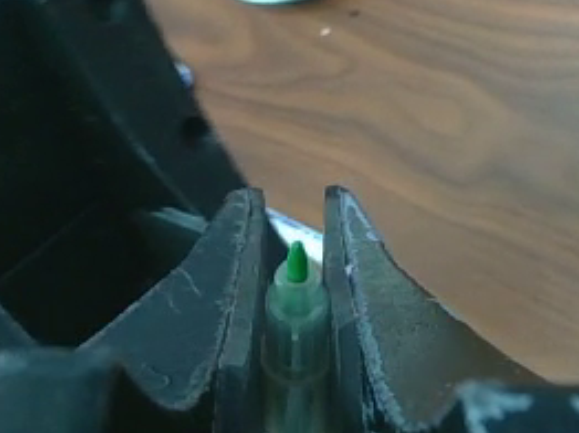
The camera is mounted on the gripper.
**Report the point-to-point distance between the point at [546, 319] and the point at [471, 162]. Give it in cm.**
7.5

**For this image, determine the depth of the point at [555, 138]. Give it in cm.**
34.4

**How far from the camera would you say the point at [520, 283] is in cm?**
34.7

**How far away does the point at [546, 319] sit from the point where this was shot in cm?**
33.6

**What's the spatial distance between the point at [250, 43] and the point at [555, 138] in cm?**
22.1

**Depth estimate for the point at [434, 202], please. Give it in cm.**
38.6

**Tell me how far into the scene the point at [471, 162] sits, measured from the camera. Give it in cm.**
37.3

